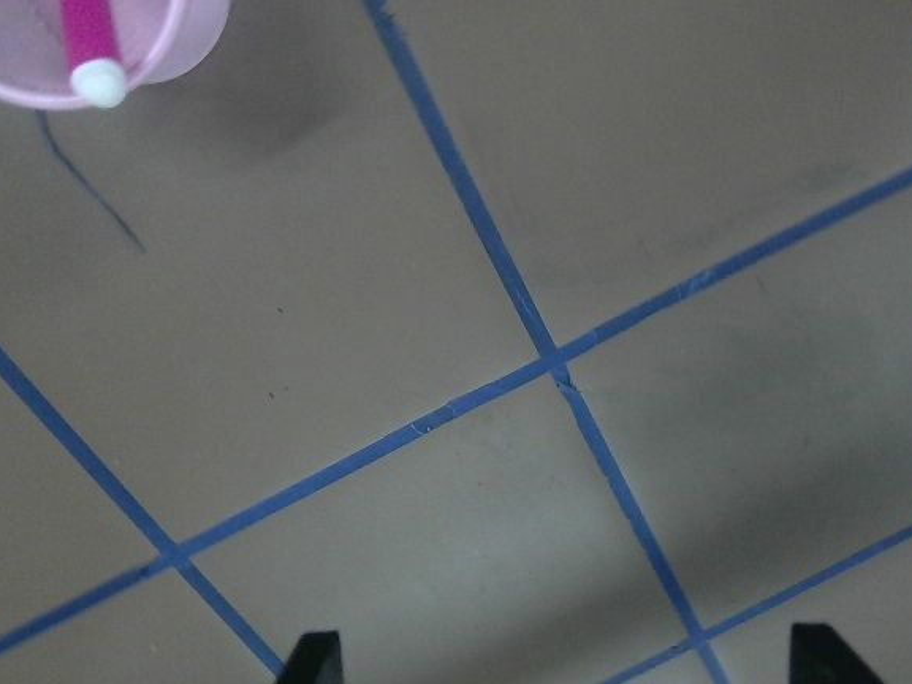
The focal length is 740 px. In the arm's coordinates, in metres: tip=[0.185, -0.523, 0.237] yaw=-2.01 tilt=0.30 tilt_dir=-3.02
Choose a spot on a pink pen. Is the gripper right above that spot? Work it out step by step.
Pink pen: at (89, 38)
Where the gripper would land: (451, 327)
Offset right in the image ≈ -0.117 m
Offset up in the image ≈ 0.133 m
Image right, in the arm's axes = (cos(yaw), sin(yaw)) = (cos(-2.01), sin(-2.01)) = (-0.425, -0.905)
Image up, in the arm's axes = (-sin(yaw), cos(yaw)) = (0.905, -0.425)
Move = offset right × image right + offset up × image up = -0.117 × (-0.425, -0.905) + 0.133 × (0.905, -0.425) = (0.170, 0.049) m
New position = tip + move = (0.185, -0.523) + (0.170, 0.049) = (0.355, -0.474) m
Distance to move = √(0.170² + 0.049²) = 0.177 m
Lined up (within 0.02 m)? 0.177 ≥ 0.02, so no
